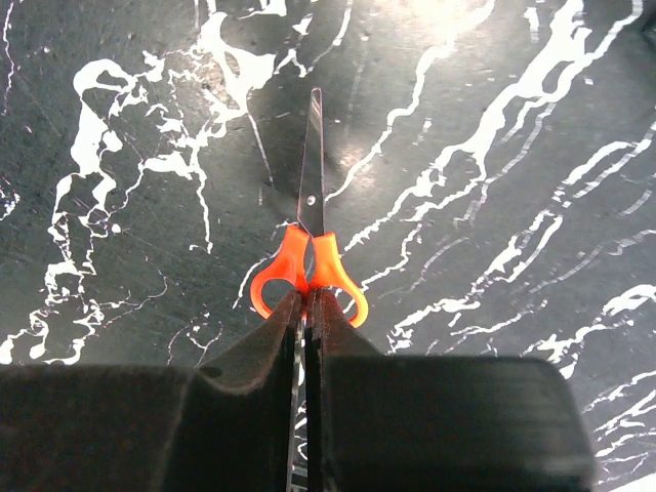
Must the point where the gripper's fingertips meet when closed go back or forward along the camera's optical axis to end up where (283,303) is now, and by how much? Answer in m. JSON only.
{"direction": "back", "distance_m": 0.025}

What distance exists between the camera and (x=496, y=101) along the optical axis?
16.0cm

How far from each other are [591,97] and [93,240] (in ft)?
0.74

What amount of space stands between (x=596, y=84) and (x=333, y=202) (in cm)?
11.6

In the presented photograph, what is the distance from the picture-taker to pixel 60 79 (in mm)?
146

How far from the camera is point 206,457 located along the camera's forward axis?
4.4 centimetres

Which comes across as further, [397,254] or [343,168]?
[397,254]

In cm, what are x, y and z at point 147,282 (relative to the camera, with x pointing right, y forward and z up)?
(-9.4, 20.7, -1.7)

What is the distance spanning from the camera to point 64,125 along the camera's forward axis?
0.514 ft

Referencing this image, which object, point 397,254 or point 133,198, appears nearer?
point 133,198

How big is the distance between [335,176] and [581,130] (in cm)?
10.6

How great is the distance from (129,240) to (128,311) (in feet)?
0.16

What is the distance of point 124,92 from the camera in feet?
0.49

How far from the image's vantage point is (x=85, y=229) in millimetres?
186

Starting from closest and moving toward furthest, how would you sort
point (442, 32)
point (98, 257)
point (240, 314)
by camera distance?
point (442, 32) < point (98, 257) < point (240, 314)

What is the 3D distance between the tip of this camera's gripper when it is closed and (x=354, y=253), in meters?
0.06

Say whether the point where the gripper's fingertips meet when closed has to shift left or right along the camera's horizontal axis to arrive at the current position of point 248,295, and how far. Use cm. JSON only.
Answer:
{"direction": "left", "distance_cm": 3.5}

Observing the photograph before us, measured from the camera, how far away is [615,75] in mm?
156

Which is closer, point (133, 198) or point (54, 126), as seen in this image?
point (54, 126)

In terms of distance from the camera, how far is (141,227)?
187mm

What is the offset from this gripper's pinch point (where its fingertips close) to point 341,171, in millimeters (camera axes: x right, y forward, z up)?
(14, 26, 51)

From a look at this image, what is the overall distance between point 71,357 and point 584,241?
11.65 inches

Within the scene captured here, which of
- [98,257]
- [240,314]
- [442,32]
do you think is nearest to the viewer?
[442,32]

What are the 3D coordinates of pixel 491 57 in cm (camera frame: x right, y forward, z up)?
(6.1, 15.0, 7.2)

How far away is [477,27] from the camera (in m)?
0.14

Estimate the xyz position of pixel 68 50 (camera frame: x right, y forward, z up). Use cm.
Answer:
(-9.2, 14.1, 7.0)

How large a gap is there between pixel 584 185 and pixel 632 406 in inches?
8.90
